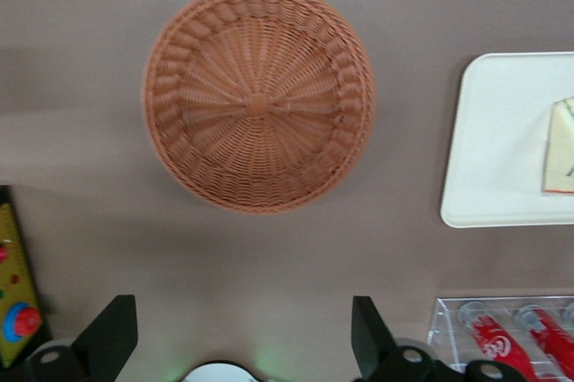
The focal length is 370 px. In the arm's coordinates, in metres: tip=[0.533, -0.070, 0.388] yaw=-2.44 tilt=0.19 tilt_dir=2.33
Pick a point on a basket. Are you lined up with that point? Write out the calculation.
Basket: at (259, 94)
Going straight down, the gripper lands at: (260, 129)
Offset right in the image: about -0.001 m
Offset up in the image: about 0.048 m
Image right, in the arm's axes = (cos(yaw), sin(yaw)) = (cos(-2.44), sin(-2.44)) = (-0.764, -0.645)
Image up, in the arm's axes = (-sin(yaw), cos(yaw)) = (0.645, -0.764)
Move = offset right * image right + offset up * image up = -0.001 * (-0.764, -0.645) + 0.048 * (0.645, -0.764) = (0.032, -0.036) m
Goal = tip + move = (0.533, -0.070) + (0.032, -0.036) = (0.565, -0.106) m
Length of the move = sqrt(0.032^2 + (-0.036)^2) = 0.048 m
Lined up (within 0.02 m)? 0.048 >= 0.02, so no
